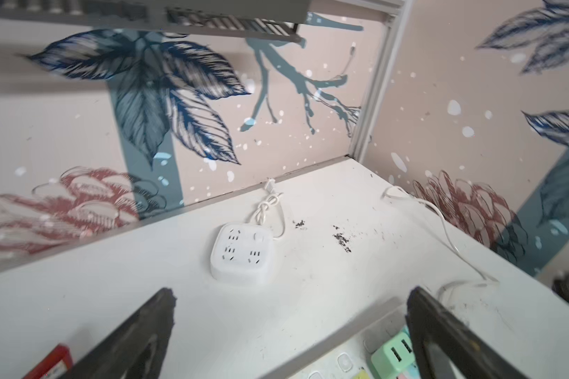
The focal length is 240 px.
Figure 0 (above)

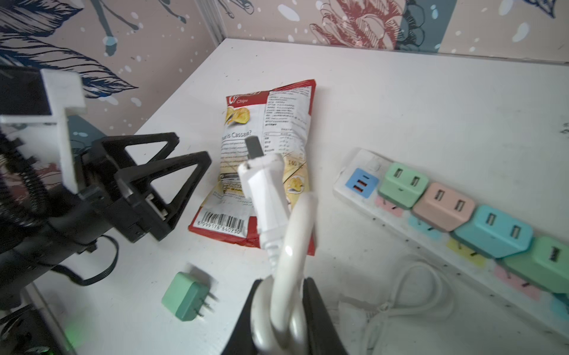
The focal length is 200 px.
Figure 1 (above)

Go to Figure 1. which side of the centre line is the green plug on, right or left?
left
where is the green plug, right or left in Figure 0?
right
